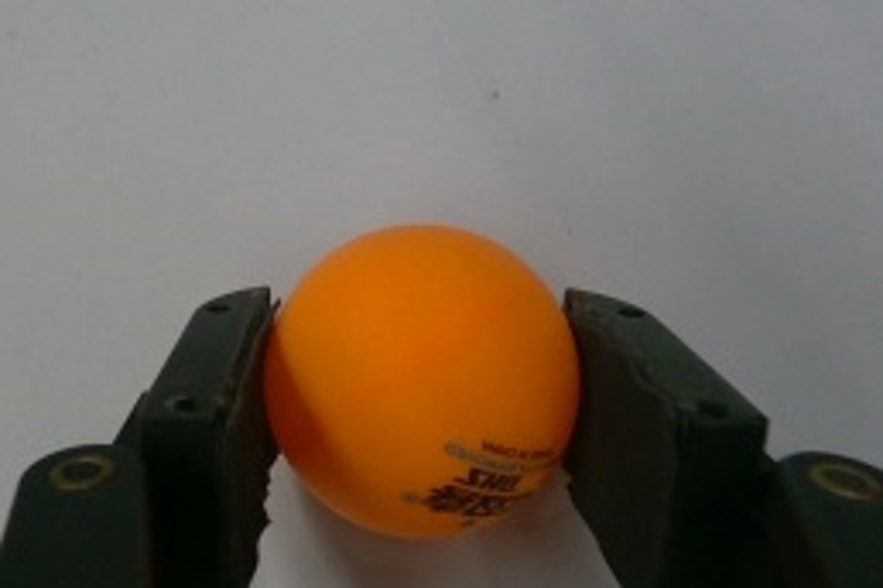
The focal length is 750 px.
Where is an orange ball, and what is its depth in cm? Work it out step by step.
Position in the image: (419, 384)
Edge pixels: (420, 227), (420, 535)
Size in the image = 535 − 227 = 308 px
Actual size ≈ 3.4 cm
Depth = focal length × actual size / size in the image = 750 × 3.4 / 308 = 8.3 cm
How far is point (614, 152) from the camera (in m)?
0.131
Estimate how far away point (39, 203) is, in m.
0.145
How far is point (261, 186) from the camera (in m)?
0.139
